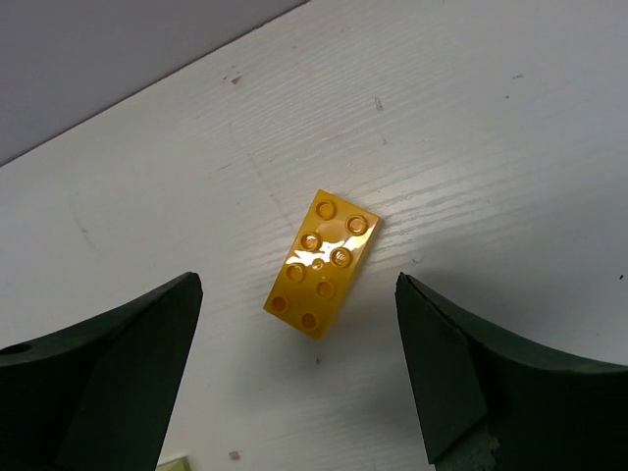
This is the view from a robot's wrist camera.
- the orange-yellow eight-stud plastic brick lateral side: right
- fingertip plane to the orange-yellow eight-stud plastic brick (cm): 3.0
